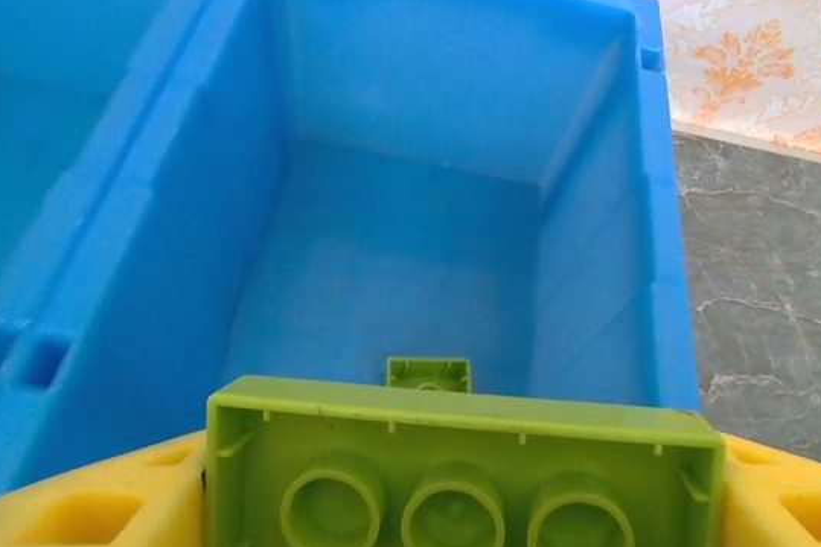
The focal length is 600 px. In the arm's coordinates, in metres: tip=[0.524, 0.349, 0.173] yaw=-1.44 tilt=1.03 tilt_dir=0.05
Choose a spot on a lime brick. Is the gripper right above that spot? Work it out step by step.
Lime brick: at (462, 491)
Spot straight below the gripper: (460, 456)
Error right in the image ≈ -0.003 m
Error up in the image ≈ -0.008 m
Image right, in the arm's axes = (cos(yaw), sin(yaw)) = (cos(-1.44), sin(-1.44)) = (0.130, -0.991)
Image up, in the arm's axes = (-sin(yaw), cos(yaw)) = (0.991, 0.130)
Move = error right × image right + error up × image up = -0.003 × (0.130, -0.991) + (-0.008) × (0.991, 0.130) = (-0.008, 0.002) m
Target = tip + move = (0.524, 0.349) + (-0.008, 0.002) = (0.516, 0.351) m
Length of the move = √((-0.008)² + 0.002²) = 0.008 m
Lined up (within 0.02 m)? 0.008 < 0.02, so yes
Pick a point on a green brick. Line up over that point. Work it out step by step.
Green brick: at (428, 372)
Spot straight below the gripper: (460, 456)
Error right in the image ≈ 0.004 m
Error up in the image ≈ 0.057 m
Image right, in the arm's axes = (cos(yaw), sin(yaw)) = (cos(-1.44), sin(-1.44)) = (0.130, -0.991)
Image up, in the arm's axes = (-sin(yaw), cos(yaw)) = (0.991, 0.130)
Move = error right × image right + error up × image up = 0.004 × (0.130, -0.991) + 0.057 × (0.991, 0.130) = (0.057, 0.003) m
Target = tip + move = (0.524, 0.349) + (0.057, 0.003) = (0.581, 0.352) m
Length of the move = √(0.057² + 0.003²) = 0.057 m
Lined up already (within 0.02 m)? 0.057 ≥ 0.02, so no
